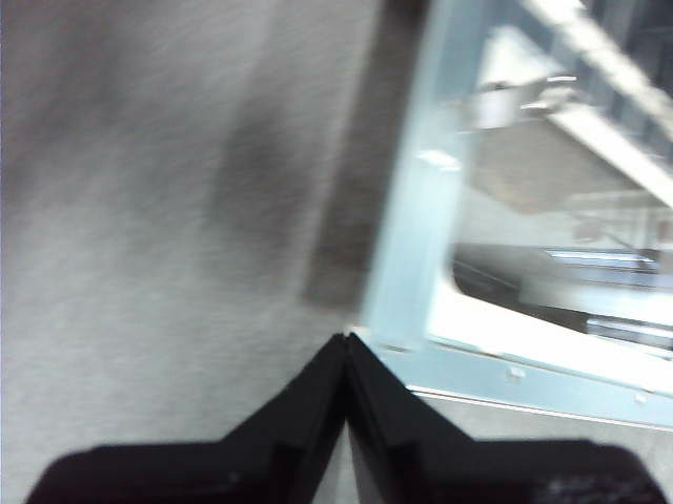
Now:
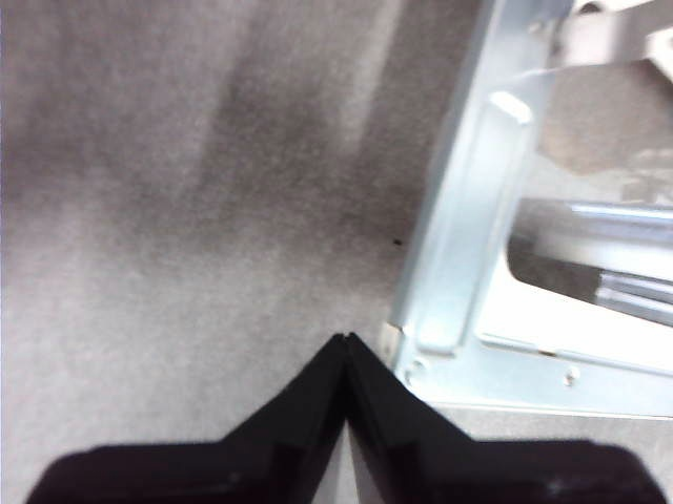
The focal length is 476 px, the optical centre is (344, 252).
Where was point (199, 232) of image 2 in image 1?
[205, 261]
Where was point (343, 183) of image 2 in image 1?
[318, 222]
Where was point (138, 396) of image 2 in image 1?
[155, 397]
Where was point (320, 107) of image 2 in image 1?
[298, 164]
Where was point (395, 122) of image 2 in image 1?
[358, 174]
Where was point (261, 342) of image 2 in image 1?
[255, 354]
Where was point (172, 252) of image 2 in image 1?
[185, 277]
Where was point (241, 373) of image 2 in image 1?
[239, 380]
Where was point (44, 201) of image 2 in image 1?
[90, 237]
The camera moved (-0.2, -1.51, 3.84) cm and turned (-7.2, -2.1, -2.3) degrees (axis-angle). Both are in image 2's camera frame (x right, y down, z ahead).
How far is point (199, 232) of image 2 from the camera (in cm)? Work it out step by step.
Match in image 1: (205, 261)
Lens distortion: small
Corrected for the turn = (205, 261) rotated by (7.2, 2.1, 2.3) degrees = (224, 196)
Disparity in y = 196 − 232 = -36 px
Pixels from centre = 196 − 252 = -56 px
Depth = (focal length × move down − pixels from centre × move ahead) / disparity = (476 × (-1.51) − (-56) × 3.84) / (-36) = (-718.76 − (-215.04)) / (-36) = -503.72 / (-36) = 14.0 cm
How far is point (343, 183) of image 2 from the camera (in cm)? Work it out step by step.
Match in image 1: (318, 222)
Lens distortion: small
Corrected for the turn = (318, 222) rotated by (7.2, 2.1, 2.3) degrees = (338, 161)
Disparity in y = 161 − 183 = -22 px
Pixels from centre = 161 − 252 = -91 px
Depth = (focal length × move down − pixels from centre × move ahead) / disparity = (476 × (-1.51) − (-91) × 3.84) / (-22) = (-718.76 − (-349.44)) / (-22) = -369.32 / (-22) = 16.8 cm
